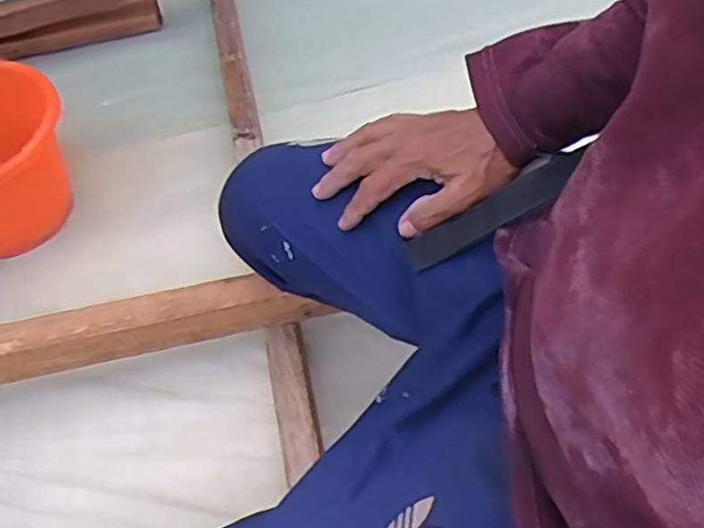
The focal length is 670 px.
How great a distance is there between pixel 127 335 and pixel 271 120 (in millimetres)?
438

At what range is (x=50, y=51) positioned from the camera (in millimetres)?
1099

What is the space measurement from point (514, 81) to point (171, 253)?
535mm

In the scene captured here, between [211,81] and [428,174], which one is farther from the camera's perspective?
[211,81]

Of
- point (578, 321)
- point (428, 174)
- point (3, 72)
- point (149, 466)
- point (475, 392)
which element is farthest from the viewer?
point (3, 72)

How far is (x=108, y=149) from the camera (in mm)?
1002

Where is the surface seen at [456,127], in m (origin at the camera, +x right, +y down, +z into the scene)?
(0.079, -0.103, 0.495)

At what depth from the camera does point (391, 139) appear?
0.51 m

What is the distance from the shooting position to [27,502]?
0.68 metres

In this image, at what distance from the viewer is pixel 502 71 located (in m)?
0.49

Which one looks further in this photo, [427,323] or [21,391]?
[21,391]

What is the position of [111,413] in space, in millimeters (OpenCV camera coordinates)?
(-254, 158, 724)

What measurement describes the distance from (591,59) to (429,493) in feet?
1.02

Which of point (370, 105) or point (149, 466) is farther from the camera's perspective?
point (370, 105)

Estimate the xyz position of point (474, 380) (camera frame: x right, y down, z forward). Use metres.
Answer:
(0.084, 0.079, 0.452)

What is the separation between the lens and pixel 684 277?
20.0cm

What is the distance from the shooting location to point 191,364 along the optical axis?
0.76 metres

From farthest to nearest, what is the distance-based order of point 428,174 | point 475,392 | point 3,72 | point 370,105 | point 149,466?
point 370,105, point 3,72, point 149,466, point 428,174, point 475,392

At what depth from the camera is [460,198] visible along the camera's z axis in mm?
479

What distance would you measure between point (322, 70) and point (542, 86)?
63.3cm

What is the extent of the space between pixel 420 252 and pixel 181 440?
0.36 m

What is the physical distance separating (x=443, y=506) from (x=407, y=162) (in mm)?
240

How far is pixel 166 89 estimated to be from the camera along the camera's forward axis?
3.424ft
